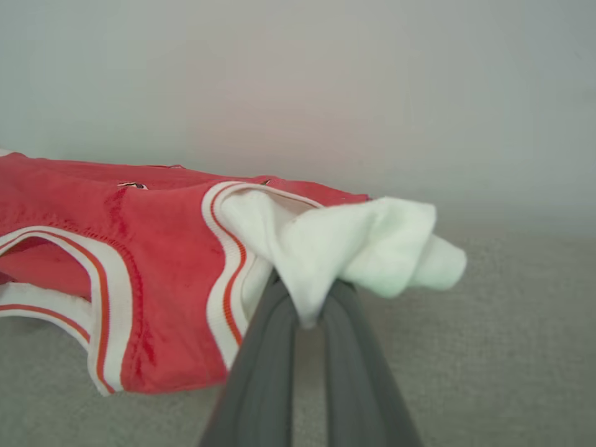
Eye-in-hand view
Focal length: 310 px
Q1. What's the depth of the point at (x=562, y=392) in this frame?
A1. In camera coordinates, the point at (x=562, y=392) has a depth of 0.181 meters.

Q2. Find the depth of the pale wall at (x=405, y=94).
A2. In camera coordinates, the pale wall at (x=405, y=94) has a depth of 0.376 meters.

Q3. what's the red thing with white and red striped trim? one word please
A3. clothing

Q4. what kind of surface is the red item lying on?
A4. it's lying on a plain grey surface.

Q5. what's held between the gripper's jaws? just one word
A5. fabric

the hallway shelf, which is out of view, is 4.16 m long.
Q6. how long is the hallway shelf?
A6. the hallway shelf is 4.16 m long.

